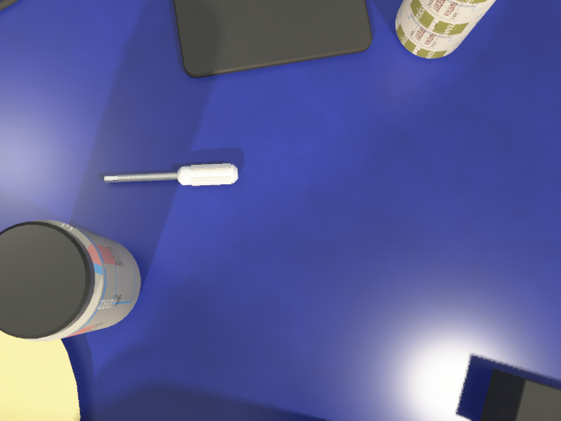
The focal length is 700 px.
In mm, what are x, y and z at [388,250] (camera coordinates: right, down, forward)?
(80, 29, 516)

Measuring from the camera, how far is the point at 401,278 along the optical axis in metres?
0.514

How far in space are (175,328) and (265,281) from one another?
0.073 metres

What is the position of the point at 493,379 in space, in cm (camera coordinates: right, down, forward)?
(15.1, 12.0, 50.1)

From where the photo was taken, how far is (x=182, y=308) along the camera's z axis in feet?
1.662

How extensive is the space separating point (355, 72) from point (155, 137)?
0.522ft

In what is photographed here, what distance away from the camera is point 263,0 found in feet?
1.728

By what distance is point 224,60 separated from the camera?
1.707 ft

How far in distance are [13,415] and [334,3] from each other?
0.382 meters

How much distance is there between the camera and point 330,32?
52.5cm

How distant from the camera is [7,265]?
0.358 m

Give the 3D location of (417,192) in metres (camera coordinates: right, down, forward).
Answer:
(0.102, -0.013, 0.522)

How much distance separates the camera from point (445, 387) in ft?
1.661

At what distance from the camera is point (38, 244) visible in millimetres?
360

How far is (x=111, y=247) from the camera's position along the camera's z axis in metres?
0.439
